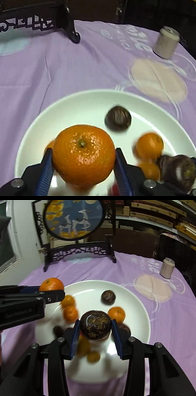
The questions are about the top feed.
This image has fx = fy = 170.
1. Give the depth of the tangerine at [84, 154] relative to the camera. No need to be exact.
10 cm.
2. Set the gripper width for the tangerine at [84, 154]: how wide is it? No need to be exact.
4 cm.
